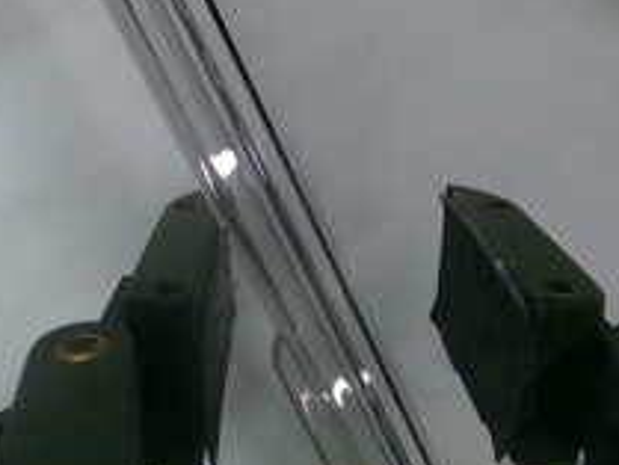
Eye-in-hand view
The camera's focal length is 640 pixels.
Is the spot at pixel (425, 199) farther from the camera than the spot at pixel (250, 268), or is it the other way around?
Farther: the spot at pixel (425, 199)
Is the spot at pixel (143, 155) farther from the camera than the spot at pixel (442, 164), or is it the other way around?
Farther: the spot at pixel (442, 164)
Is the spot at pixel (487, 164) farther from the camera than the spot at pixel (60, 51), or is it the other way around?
Farther: the spot at pixel (487, 164)
